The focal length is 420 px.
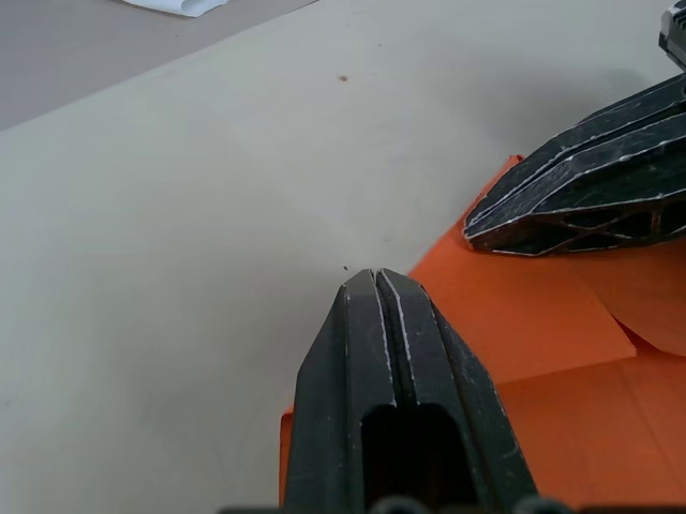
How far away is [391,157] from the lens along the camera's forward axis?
13.2 centimetres

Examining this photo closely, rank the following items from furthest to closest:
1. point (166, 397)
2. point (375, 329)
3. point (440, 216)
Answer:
1. point (440, 216)
2. point (166, 397)
3. point (375, 329)

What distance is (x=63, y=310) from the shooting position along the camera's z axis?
104 millimetres

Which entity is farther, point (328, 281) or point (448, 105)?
point (448, 105)

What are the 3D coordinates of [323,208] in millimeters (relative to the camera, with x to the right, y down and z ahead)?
(-5, -14, 121)

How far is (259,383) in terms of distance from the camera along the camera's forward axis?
9.2cm

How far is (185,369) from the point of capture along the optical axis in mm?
94

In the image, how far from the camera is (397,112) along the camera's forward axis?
0.144 m

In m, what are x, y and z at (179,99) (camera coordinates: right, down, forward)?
(-0.062, -0.060, 0.160)

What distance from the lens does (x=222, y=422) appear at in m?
0.088

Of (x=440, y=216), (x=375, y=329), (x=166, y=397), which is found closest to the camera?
(x=375, y=329)

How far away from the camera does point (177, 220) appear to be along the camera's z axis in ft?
0.394

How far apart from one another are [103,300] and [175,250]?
21mm

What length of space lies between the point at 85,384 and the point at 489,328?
0.300ft

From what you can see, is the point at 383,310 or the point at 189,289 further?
the point at 189,289

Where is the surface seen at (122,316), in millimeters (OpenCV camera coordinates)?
(-53, 15, 102)

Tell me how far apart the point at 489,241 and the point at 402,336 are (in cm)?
5.2

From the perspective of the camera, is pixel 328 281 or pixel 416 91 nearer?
pixel 328 281

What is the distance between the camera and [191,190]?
0.128 metres

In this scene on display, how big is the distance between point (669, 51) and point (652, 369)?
4.01 inches

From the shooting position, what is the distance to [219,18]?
0.647 feet

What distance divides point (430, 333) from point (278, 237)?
5.9cm
